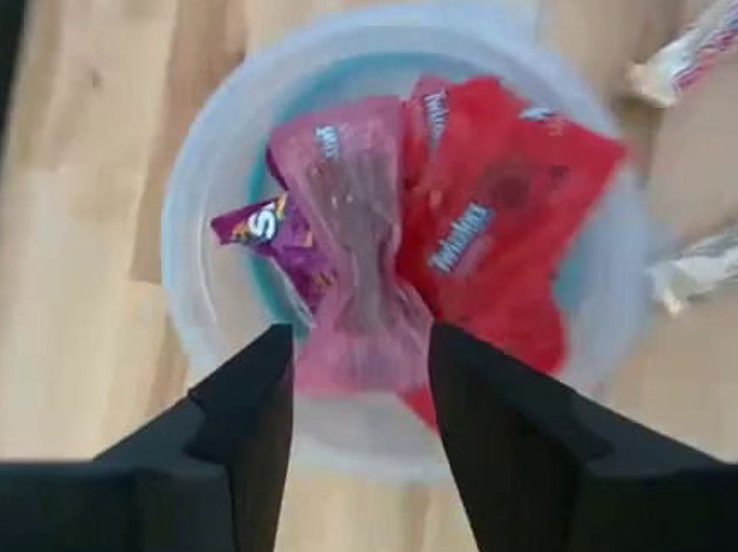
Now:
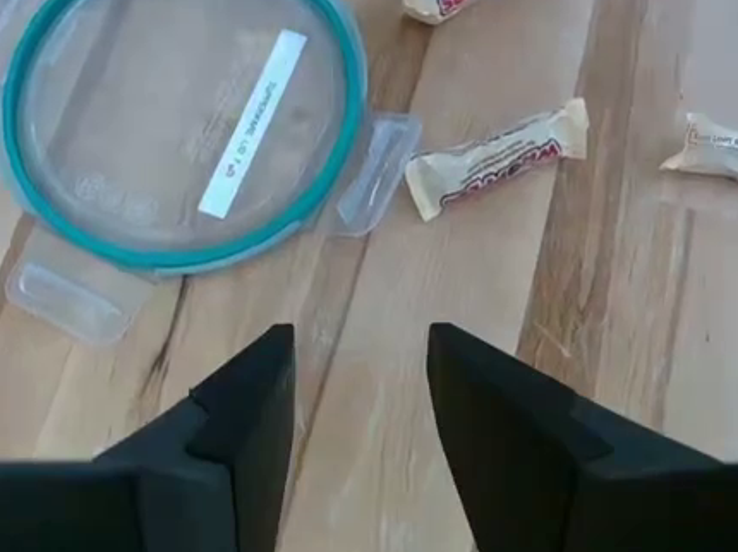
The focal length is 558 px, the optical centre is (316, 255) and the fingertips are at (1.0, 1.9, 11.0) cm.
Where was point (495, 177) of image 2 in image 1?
out of view
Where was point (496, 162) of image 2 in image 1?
out of view
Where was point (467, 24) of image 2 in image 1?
[704, 95]
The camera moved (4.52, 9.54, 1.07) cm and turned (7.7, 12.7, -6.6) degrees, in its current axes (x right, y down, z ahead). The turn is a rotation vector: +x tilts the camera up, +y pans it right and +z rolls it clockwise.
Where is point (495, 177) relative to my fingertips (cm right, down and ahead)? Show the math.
Match in image 1: out of view, so can't triangulate
Depth ~ 25.2 cm
Right of the camera = (x - centre x) * depth / focal length = (495 - 316) * 25.2 / 558 = 8.1 cm
Down from the camera = (y - centre y) * depth / focal length = (177 - 255) * 25.2 / 558 = -3.5 cm
Offset = (right, down, depth) - fingertips = (8.1, -3.5, 25.2) - (1.0, 1.9, 11.0) = (7.1, -5.4, 14.2) cm
Would the fingertips close on that exact spot? no
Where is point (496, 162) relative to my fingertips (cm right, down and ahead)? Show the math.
Match in image 1: out of view, so can't triangulate
Depth ~ 24.9 cm
Right of the camera = (x - centre x) * depth / focal length = (496 - 316) * 24.9 / 558 = 8.0 cm
Down from the camera = (y - centre y) * depth / focal length = (162 - 255) * 24.9 / 558 = -4.1 cm
Offset = (right, down, depth) - fingertips = (8.0, -4.1, 24.9) - (1.0, 1.9, 11.0) = (7.0, -6.0, 13.9) cm
Would the fingertips close on that exact spot? no
